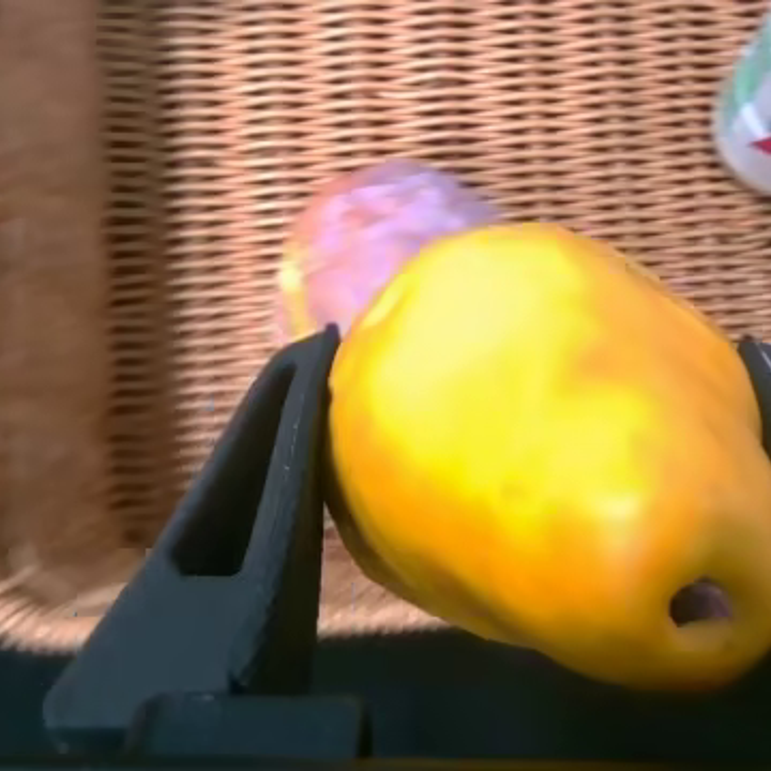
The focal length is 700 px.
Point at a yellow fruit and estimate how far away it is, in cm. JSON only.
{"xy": [566, 504], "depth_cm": 7.3}
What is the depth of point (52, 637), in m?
0.161
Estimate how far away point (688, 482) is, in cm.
7.2
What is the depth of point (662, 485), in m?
0.071
